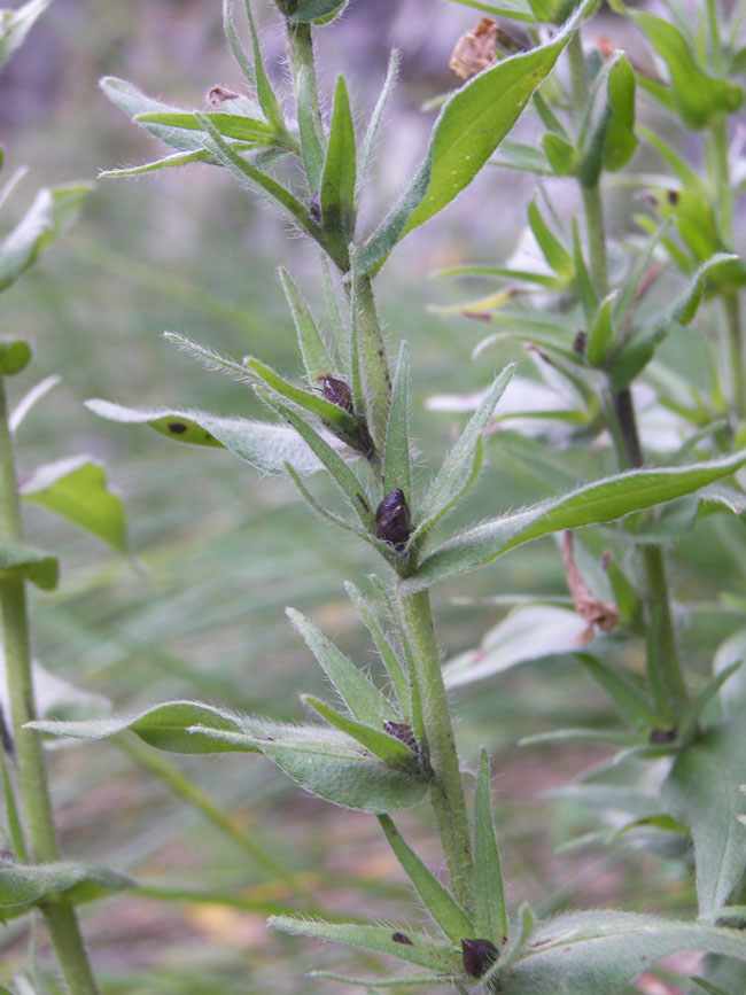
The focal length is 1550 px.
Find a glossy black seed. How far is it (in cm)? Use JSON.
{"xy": [394, 520], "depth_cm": 9.4}
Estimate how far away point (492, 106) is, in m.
0.096
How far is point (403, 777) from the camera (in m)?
0.096
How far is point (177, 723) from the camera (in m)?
0.100
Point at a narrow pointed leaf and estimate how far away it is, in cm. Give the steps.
Position in the image: (222, 434)
Endpoints: (86, 402), (320, 461)
Apparent size = sqrt((320 - 86)**2 + (461 - 402)**2) = 241 px
Physical size ~ 1.5 cm
Distance = focal length * physical size / apparent size = 1550 * 1.5 / 241 = 9.6 cm
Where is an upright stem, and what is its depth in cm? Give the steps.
Position in the image: (631, 443)
Endpoints: (574, 36), (671, 713)
Apparent size = sqrt((671 - 574)**2 + (713 - 36)**2) = 684 px
Physical size ~ 5.3 cm
Distance = focal length * physical size / apparent size = 1550 * 5.3 / 684 = 12.0 cm
